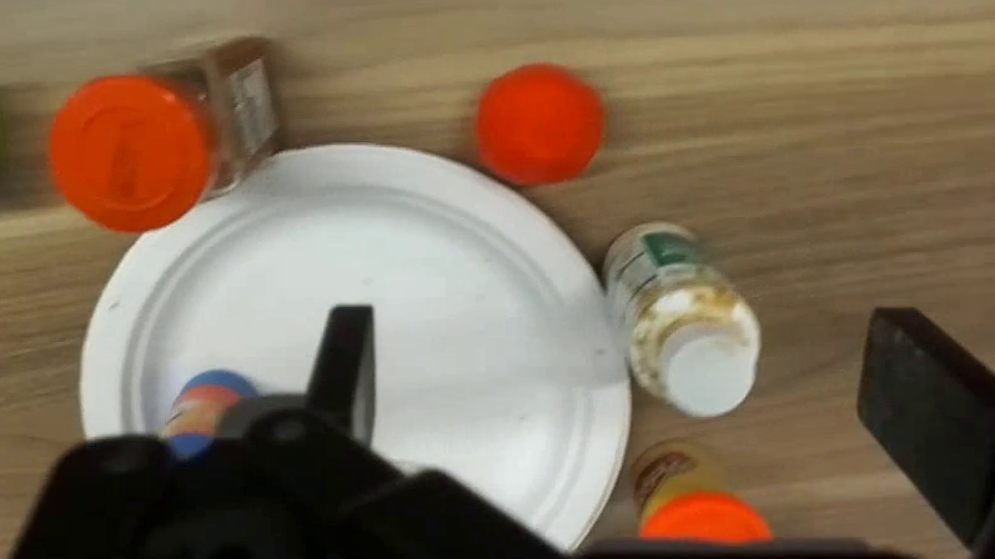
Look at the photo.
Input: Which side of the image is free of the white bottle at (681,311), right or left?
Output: left
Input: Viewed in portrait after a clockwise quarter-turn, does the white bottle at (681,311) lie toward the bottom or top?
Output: bottom
